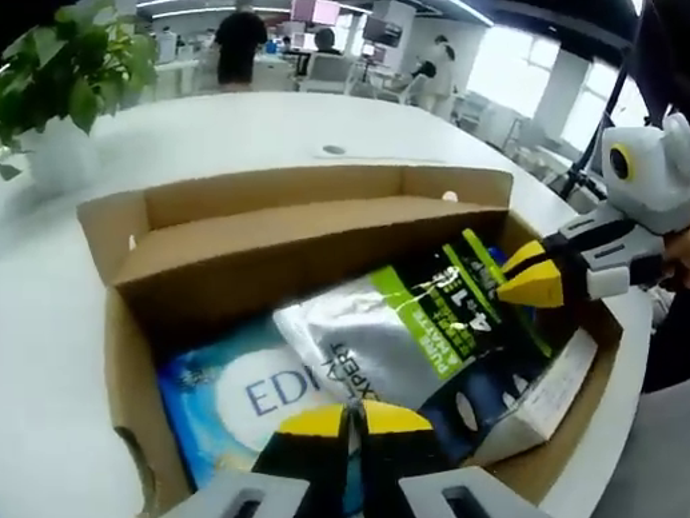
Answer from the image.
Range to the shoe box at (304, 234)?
5.4 inches
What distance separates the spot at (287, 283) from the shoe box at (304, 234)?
1.1 inches
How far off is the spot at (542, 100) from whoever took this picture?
131.5 inches
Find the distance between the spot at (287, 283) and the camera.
5.7 inches
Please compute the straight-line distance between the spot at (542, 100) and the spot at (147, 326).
214.7 inches
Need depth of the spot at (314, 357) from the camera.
5.4 inches
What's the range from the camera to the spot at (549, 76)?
120.4 inches
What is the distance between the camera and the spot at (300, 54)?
90.7 inches
